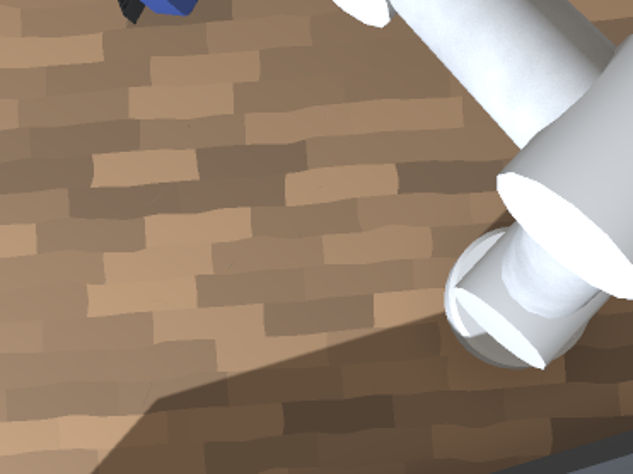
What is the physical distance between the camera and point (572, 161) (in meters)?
0.448

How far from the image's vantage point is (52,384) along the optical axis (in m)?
0.821

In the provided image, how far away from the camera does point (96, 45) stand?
0.869m

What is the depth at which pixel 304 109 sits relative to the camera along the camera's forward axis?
86.1 centimetres

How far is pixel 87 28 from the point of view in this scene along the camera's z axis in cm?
87.1
